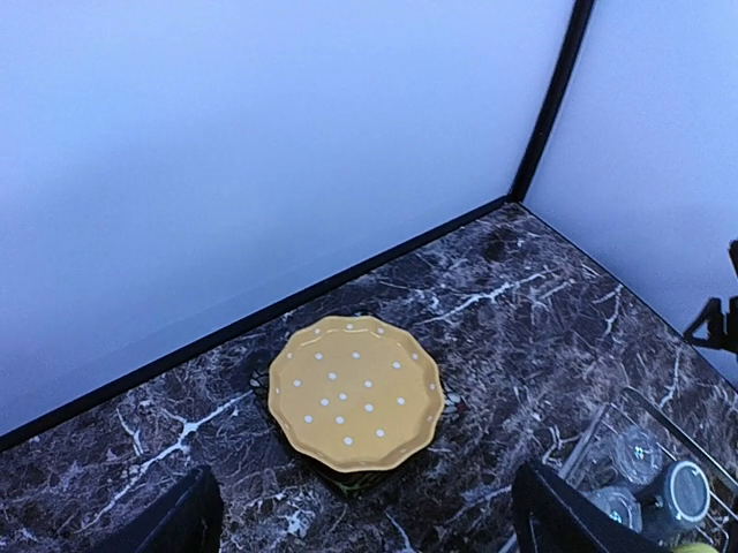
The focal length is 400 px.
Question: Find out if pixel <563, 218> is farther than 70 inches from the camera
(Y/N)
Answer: N

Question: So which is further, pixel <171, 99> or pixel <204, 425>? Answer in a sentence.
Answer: I think pixel <204, 425>.

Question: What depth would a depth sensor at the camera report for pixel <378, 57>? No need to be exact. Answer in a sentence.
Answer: The camera is 16 inches from pixel <378, 57>.

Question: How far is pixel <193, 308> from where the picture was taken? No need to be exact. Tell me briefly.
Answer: Roughly 18 inches from the viewpoint.

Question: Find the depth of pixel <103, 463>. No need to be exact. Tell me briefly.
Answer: Depth: 14 inches.

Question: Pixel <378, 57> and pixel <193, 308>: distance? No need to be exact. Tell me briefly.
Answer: About 15 inches apart.

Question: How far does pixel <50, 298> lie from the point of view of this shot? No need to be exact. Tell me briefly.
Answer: Around 13 inches.

